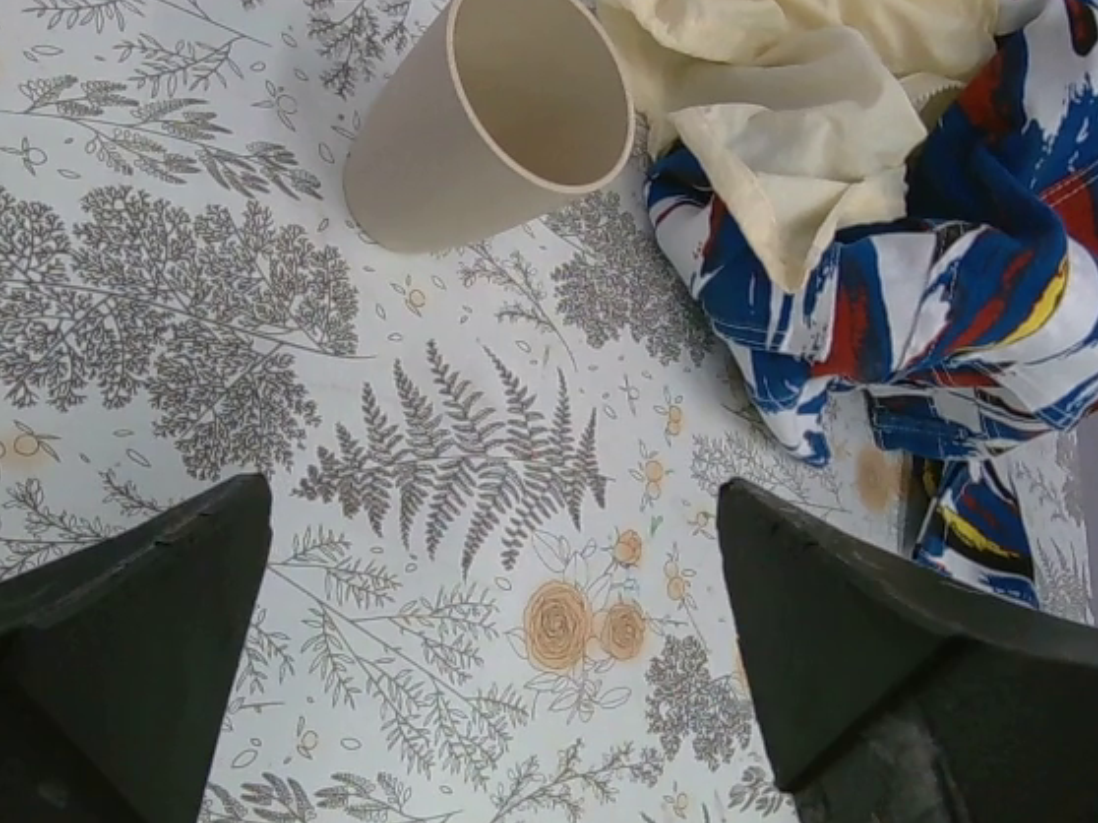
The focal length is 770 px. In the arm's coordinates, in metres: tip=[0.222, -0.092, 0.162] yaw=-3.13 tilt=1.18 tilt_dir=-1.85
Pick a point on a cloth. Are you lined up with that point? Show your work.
Cloth: pixel (975, 310)
Spot straight below the gripper: (246, 525)
Error right in the image ~ 0.271 m
Error up in the image ~ 0.099 m
Image right, in the arm's axes = (cos(yaw), sin(yaw)) = (cos(-3.13), sin(-3.13)) = (-1.000, -0.012)
Image up, in the arm's axes = (-sin(yaw), cos(yaw)) = (0.012, -1.000)
Move = error right * image right + error up * image up = 0.271 * (-1.000, -0.012) + 0.099 * (0.012, -1.000) = (-0.270, -0.102) m
Goal = tip + move = (0.222, -0.092) + (-0.270, -0.102) = (-0.048, -0.194) m
Distance to move = sqrt((-0.270)**2 + (-0.102)**2) = 0.289 m
Lined up (within 0.02 m)? 0.289 >= 0.02, so no
